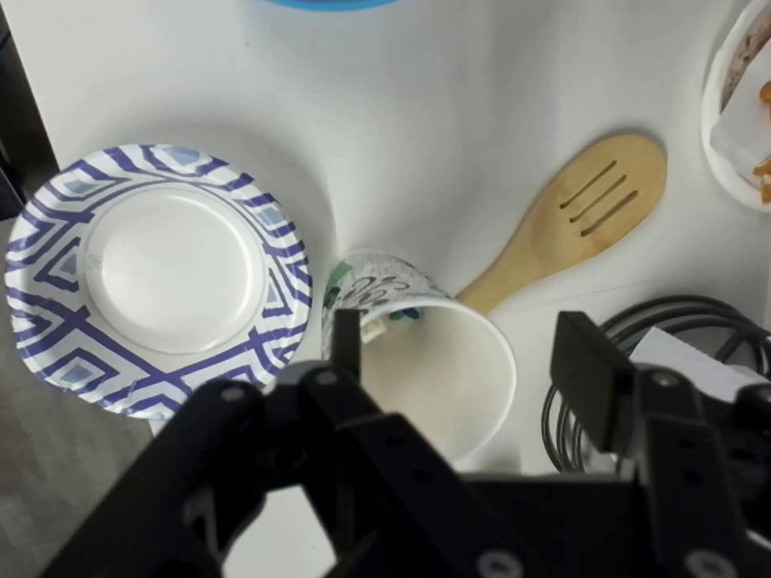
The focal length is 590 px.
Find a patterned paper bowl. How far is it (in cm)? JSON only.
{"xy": [174, 269], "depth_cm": 33.0}
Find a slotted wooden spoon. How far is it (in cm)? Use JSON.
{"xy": [552, 229], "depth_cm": 36.5}
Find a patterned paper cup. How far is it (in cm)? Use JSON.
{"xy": [431, 368], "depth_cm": 33.4}
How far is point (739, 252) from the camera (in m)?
0.40
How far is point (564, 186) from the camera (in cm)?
35.6
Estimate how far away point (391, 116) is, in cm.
32.8
